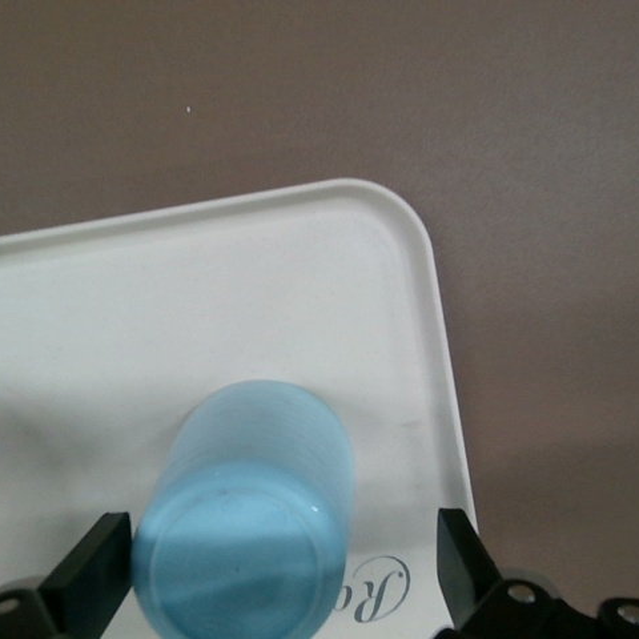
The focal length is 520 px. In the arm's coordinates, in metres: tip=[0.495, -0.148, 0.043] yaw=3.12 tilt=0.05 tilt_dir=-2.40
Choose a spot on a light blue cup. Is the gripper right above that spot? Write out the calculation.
Light blue cup: pixel (240, 549)
Spot straight below the gripper: (287, 520)
Gap right in the image ~ -0.010 m
Gap up in the image ~ 0.008 m, ignoring height (the point only appears below the landing spot because of the viewpoint)
Image right, in the arm's axes = (cos(yaw), sin(yaw)) = (cos(3.12), sin(3.12)) = (-1.000, 0.022)
Image up, in the arm's axes = (-sin(yaw), cos(yaw)) = (-0.022, -1.000)
Move = gap right * image right + gap up * image up = -0.010 * (-1.000, 0.022) + 0.008 * (-0.022, -1.000) = (0.010, -0.008) m
New position = tip + move = (0.495, -0.148) + (0.010, -0.008) = (0.505, -0.156) m
Distance to move = sqrt(0.010**2 + (-0.008)**2) = 0.013 m
Lined up (within 0.02 m)? 0.013 < 0.02, so yes
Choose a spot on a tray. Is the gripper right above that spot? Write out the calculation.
Tray: pixel (68, 345)
Spot straight below the gripper: (287, 520)
Gap right in the image ~ -0.088 m
Gap up in the image ~ 0.052 m
Image right, in the arm's axes = (cos(yaw), sin(yaw)) = (cos(3.12), sin(3.12)) = (-1.000, 0.022)
Image up, in the arm's axes = (-sin(yaw), cos(yaw)) = (-0.022, -1.000)
Move = gap right * image right + gap up * image up = -0.088 * (-1.000, 0.022) + 0.052 * (-0.022, -1.000) = (0.087, -0.054) m
New position = tip + move = (0.495, -0.148) + (0.087, -0.054) = (0.582, -0.202) m
Distance to move = sqrt(0.087**2 + (-0.054)**2) = 0.102 m
Lined up (within 0.02 m)? 0.102 >= 0.02, so no
